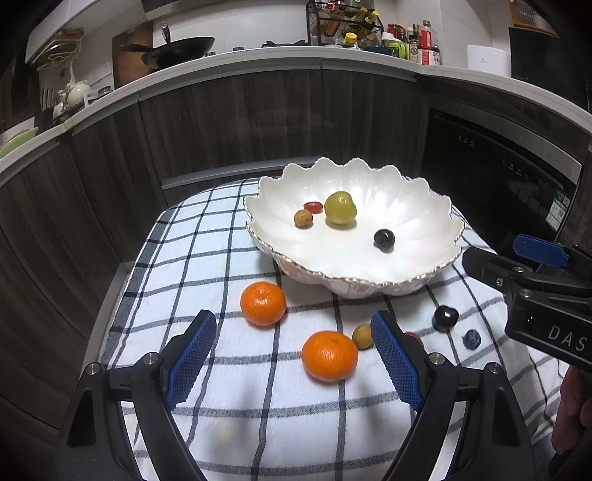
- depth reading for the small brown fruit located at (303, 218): 12.5in
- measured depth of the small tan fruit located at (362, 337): 7.3in
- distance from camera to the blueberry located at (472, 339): 6.4in
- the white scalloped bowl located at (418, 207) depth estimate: 12.3in
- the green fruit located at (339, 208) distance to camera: 11.9in
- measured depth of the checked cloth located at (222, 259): 11.5in
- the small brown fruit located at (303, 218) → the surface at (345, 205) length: 2.4in
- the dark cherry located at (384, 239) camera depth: 10.8in
